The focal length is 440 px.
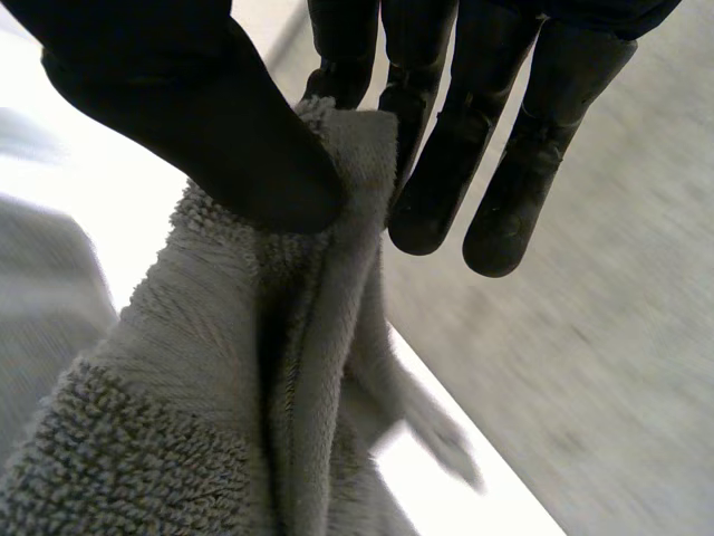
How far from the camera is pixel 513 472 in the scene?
0.513 meters

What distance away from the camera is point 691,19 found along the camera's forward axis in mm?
471

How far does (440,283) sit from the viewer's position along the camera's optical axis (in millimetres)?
599

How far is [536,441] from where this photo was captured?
0.509 meters

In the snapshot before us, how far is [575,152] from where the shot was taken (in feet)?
1.710

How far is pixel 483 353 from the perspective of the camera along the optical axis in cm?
55.5

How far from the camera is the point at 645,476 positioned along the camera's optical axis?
0.448m

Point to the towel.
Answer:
(224, 391)

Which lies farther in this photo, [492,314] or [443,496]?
[492,314]

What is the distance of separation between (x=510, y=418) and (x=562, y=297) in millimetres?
158

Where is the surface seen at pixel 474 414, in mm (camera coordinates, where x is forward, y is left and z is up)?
(551, -153, -189)

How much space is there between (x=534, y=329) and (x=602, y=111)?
0.881 ft

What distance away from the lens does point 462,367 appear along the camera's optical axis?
0.567 meters

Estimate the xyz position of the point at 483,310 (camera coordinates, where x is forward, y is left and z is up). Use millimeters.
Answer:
(561, -167, -59)

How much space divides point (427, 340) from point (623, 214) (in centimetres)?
27.8

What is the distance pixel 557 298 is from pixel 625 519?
0.238 m

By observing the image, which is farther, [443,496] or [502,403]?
[502,403]
